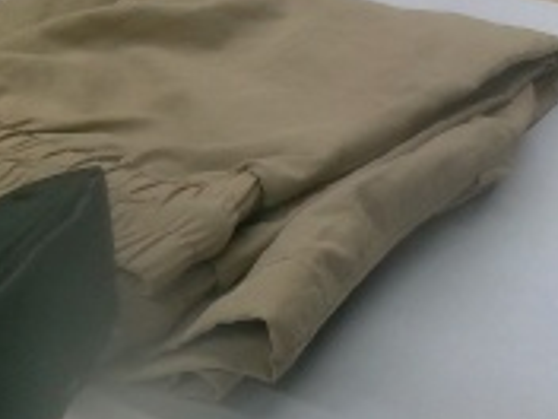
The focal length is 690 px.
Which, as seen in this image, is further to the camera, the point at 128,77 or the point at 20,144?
the point at 128,77

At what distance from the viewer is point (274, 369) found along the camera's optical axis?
0.556 feet

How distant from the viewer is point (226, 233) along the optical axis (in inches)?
7.56

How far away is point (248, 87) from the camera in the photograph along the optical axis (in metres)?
0.292

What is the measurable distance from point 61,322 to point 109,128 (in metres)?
0.197

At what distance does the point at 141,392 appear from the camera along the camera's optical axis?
194 mm

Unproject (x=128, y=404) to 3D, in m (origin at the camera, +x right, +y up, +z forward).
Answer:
(-0.038, -0.050, 0.191)

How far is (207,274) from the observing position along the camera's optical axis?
7.79 inches

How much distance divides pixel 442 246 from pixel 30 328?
0.176m

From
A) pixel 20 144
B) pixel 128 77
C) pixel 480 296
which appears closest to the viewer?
pixel 480 296

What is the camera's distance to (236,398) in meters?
0.189

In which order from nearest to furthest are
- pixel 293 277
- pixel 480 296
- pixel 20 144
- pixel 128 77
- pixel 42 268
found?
pixel 42 268 → pixel 293 277 → pixel 480 296 → pixel 20 144 → pixel 128 77

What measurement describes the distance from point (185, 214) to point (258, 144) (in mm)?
58

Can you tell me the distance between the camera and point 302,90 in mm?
284

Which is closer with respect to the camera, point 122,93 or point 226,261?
point 226,261

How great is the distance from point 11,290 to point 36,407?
1.4 cm

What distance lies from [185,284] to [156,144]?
7.7cm

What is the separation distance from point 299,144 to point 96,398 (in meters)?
0.099

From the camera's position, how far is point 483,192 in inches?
9.97

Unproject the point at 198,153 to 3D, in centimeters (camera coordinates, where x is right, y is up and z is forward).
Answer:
(-2.7, 2.0, 24.5)

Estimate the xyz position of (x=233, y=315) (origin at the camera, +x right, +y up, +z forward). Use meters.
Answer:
(-0.010, -0.025, 0.168)

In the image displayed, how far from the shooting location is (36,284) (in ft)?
0.249

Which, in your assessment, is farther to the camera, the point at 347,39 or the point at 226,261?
the point at 347,39
